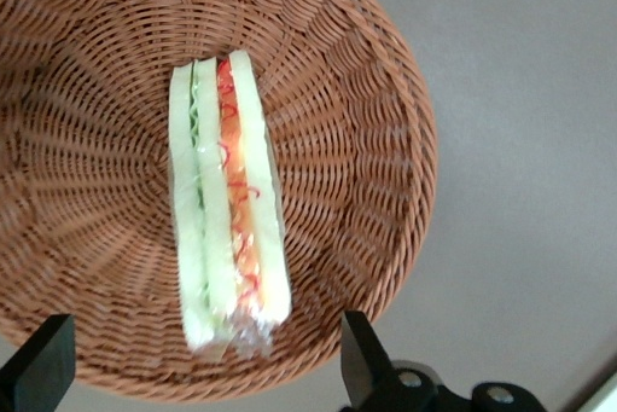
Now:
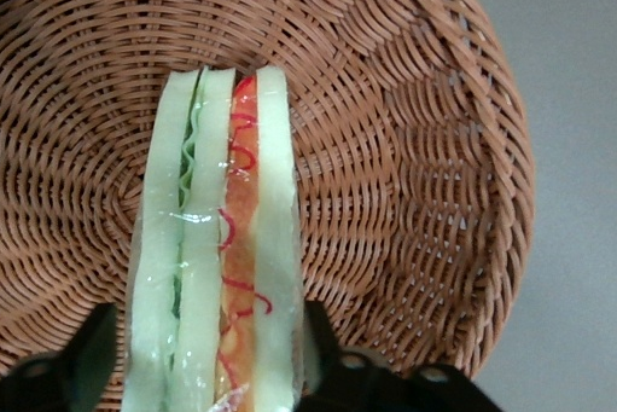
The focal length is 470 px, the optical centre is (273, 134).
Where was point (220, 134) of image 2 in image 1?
[212, 100]
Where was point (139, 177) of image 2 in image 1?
[166, 145]
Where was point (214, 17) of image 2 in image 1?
[196, 26]
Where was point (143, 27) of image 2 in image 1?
[150, 42]
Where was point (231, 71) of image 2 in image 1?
[213, 59]
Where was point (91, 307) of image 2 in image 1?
[149, 248]
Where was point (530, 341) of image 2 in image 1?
[484, 225]
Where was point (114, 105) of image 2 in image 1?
[140, 98]
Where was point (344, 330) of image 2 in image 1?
[335, 236]
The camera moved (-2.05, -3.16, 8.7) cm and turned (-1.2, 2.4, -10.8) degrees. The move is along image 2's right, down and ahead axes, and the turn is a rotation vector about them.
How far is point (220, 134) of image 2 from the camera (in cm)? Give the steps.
In image 1: (212, 100)
Lens distortion: small
Corrected for the turn = (212, 100) rotated by (1.2, -2.4, 10.8) degrees = (200, 77)
Parallax in y = 77 - 134 = -57 px
Pixels from centre = 77 - 134 = -57 px
Depth = (focal length * move down - pixels from centre * move ahead) / parallax = (470 * (-3.16) - (-57) * 8.7) / (-57) = (-1485.2 - (-495.9)) / (-57) = -989.3 / (-57) = 17.4 cm
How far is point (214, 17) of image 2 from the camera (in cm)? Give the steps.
In image 1: (196, 26)
Lens distortion: small
Corrected for the turn = (196, 26) rotated by (1.2, -2.4, 10.8) degrees = (198, 0)
Parallax in y = 0 - 17 = -17 px
Pixels from centre = 0 - 134 = -134 px
Depth = (focal length * move down - pixels from centre * move ahead) / parallax = (470 * (-3.16) - (-134) * 8.7) / (-17) = (-1485.2 - (-1165.8)) / (-17) = -319.4 / (-17) = 18.8 cm
